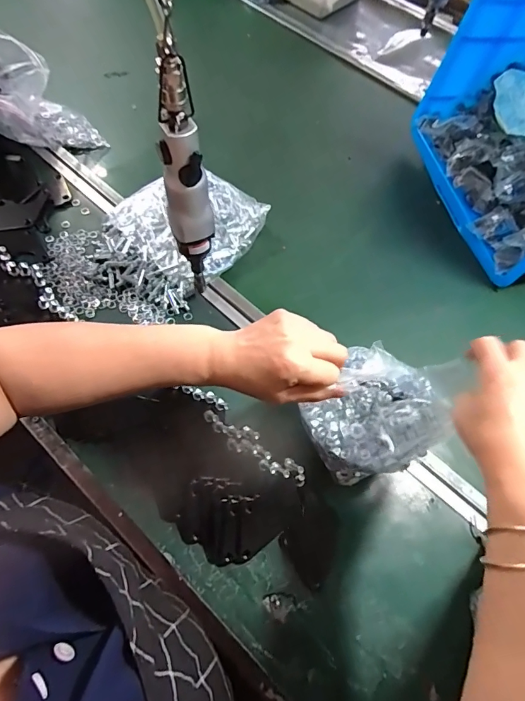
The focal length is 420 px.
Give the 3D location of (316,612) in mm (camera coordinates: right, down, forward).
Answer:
(58, 281, 458)

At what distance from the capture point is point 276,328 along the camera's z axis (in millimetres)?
359

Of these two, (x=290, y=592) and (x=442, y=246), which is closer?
(x=290, y=592)

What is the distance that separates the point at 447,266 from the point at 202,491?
0.53 meters

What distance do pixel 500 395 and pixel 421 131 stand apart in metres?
0.63

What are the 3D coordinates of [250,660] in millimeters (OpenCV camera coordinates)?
(-13, 317, 438)

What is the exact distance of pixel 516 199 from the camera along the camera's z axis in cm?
66.4

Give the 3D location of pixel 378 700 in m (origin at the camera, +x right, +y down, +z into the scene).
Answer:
(0.116, 0.349, 0.428)

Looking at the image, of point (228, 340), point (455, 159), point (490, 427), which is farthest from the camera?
point (455, 159)

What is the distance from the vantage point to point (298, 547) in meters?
0.49

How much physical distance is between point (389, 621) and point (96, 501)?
0.35m

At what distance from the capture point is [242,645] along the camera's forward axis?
0.44 metres

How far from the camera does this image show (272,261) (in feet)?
2.20

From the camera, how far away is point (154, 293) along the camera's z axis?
0.61 metres

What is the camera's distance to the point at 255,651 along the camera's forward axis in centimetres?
44.1

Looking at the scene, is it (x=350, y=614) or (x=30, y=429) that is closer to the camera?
(x=350, y=614)

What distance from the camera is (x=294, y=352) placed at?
0.34 m

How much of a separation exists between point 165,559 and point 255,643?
5.07 inches

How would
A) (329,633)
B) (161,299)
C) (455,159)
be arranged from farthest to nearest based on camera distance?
(455,159)
(161,299)
(329,633)

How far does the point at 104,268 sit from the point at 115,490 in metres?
0.32

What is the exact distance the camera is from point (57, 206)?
0.68m

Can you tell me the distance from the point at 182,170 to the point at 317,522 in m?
0.41
